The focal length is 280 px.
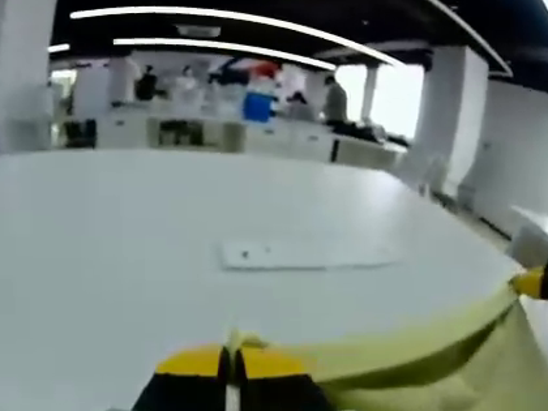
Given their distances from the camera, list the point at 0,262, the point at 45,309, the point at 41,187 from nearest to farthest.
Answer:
the point at 45,309 < the point at 0,262 < the point at 41,187

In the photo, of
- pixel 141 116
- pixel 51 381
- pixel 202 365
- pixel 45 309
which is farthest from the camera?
pixel 141 116

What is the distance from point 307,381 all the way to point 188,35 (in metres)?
6.499

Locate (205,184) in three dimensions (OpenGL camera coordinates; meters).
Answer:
(-0.138, 0.044, -0.552)

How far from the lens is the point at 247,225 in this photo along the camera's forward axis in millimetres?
416

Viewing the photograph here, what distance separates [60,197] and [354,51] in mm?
6559

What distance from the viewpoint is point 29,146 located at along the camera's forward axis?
1819mm

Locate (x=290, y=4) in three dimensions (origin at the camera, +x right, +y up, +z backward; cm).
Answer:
(41.0, 322.6, -361.2)

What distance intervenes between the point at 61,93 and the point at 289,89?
5022 millimetres

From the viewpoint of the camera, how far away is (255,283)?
11.36 inches

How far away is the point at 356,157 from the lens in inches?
120.87

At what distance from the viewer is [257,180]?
63.7cm

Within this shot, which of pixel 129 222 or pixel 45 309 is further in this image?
pixel 129 222

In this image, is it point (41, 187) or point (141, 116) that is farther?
point (141, 116)

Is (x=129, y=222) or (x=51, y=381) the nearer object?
(x=51, y=381)

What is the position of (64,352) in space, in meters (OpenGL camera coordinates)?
(-0.157, -0.112, -0.145)

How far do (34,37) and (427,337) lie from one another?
10.782ft

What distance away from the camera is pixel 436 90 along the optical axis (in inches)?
141.62

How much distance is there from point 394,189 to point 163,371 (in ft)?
2.871

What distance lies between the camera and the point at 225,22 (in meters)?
4.713

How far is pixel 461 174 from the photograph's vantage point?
3479 mm

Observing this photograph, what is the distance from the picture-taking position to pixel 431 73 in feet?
11.964

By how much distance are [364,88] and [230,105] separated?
4594 mm
